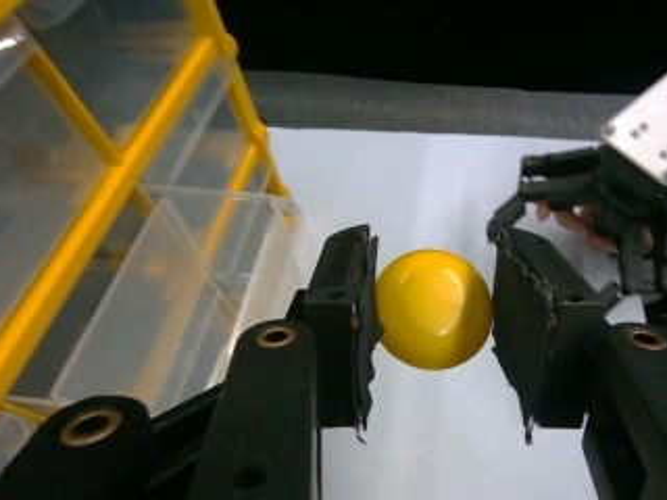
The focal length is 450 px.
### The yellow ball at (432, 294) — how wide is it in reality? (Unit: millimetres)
About 23 mm, judging by the image.

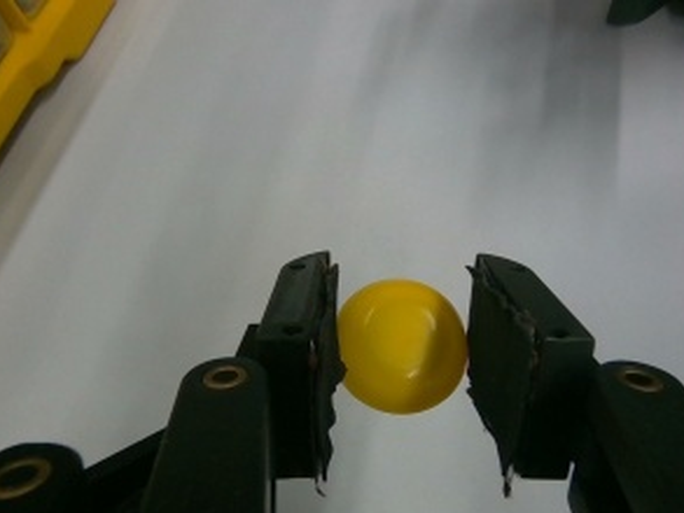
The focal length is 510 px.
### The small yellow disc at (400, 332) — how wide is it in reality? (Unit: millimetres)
About 23 mm, judging by the image.

